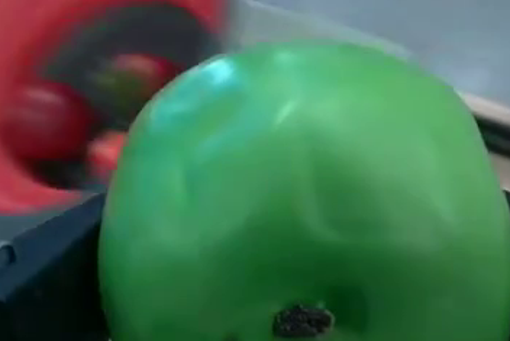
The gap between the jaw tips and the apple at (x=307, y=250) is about 4.1cm.
